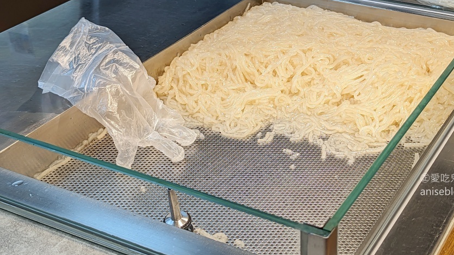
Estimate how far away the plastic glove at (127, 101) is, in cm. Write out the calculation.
Opposite edges: (61, 41), (183, 158)
Real size ≈ 32.0 cm
Size in pixels = √((183 - 61)² + (158 - 41)²) = 169 px
Focal length ≈ 590 px
Distance from the camera = focal length · real size / size in pixels = 590 · 32.0 / 169 = 111.7 cm
